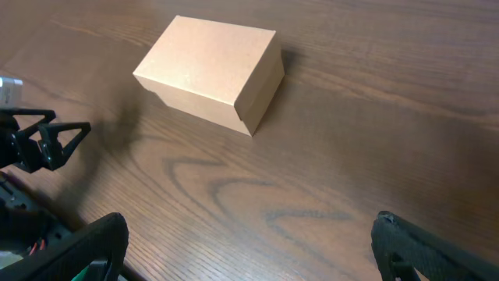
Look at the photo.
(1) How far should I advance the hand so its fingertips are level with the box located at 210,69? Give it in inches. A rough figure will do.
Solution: 12 inches.
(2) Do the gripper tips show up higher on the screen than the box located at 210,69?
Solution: No.
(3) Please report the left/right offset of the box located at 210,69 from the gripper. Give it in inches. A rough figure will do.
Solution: Left: 2 inches.
